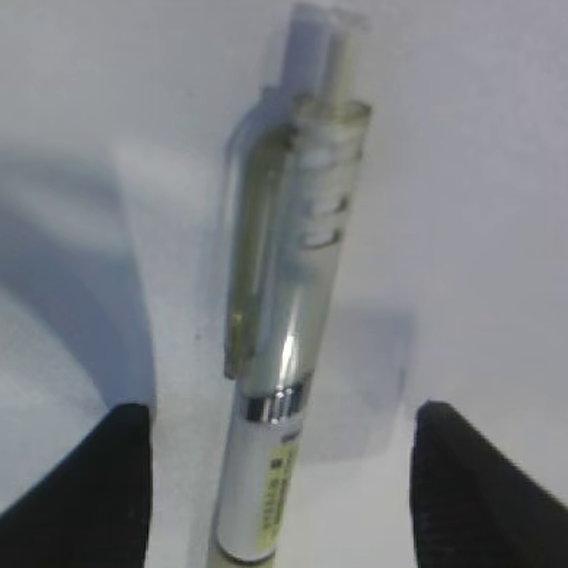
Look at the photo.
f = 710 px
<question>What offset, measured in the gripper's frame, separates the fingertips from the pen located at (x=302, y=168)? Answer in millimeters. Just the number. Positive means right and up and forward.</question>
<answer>2, 51, -9</answer>
